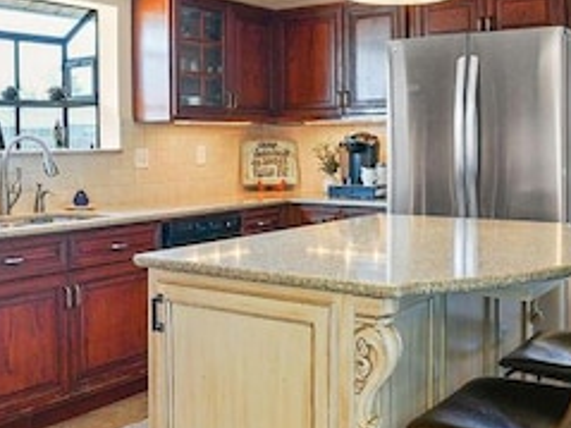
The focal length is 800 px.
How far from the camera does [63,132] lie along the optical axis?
14.3 ft

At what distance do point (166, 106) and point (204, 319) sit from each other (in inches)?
102

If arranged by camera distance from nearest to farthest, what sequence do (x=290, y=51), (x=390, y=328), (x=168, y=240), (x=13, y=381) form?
(x=390, y=328), (x=13, y=381), (x=168, y=240), (x=290, y=51)

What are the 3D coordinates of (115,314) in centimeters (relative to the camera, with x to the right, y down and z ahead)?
(-80, 46, 378)

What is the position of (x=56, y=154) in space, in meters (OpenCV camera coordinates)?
(-1.21, -0.32, 4.15)

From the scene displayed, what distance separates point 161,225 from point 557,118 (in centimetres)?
200

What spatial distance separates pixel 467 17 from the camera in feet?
14.6

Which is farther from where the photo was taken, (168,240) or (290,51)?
(290,51)

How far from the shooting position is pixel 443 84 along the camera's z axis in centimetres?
429

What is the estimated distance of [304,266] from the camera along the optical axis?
1962 millimetres

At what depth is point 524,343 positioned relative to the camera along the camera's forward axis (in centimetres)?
282

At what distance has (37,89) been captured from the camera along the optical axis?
4242mm

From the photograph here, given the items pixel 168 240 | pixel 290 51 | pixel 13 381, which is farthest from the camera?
pixel 290 51

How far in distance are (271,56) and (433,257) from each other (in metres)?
3.35

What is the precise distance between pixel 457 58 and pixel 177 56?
5.00 feet

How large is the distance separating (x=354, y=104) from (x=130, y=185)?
58.0 inches

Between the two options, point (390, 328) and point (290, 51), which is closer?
point (390, 328)

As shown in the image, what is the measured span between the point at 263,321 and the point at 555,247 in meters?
0.89

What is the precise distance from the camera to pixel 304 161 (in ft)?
18.4

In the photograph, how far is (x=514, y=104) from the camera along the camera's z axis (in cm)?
408

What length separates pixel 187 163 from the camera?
4.98 m

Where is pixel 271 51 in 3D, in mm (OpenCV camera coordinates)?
(-100, -1078, 5235)
